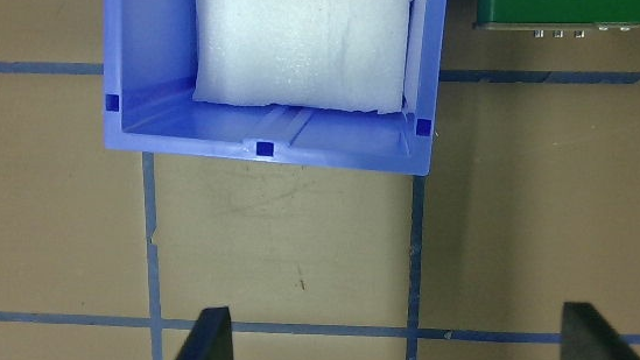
Q: In gripper-forward terms, how far away is the blue bin at (152, 114) from the tips?
A: 20.9 centimetres
Q: Work out how far left or right the blue bin at (152, 114) is from the claw.
A: Left: 14.8 centimetres
Q: In the wrist camera's image, what's the vertical gap between the blue bin at (152, 114) and the gripper's pointing direction?
A: Up: 4.1 centimetres
